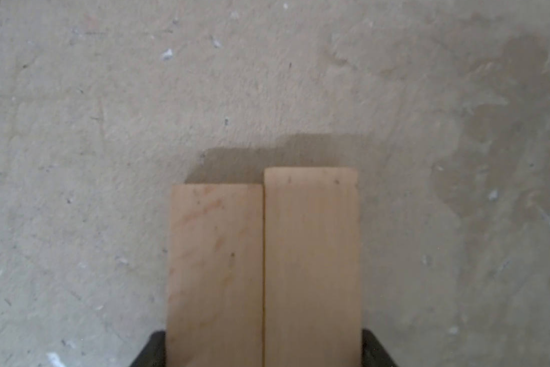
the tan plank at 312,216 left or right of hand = Right.
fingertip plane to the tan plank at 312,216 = 0.9cm.
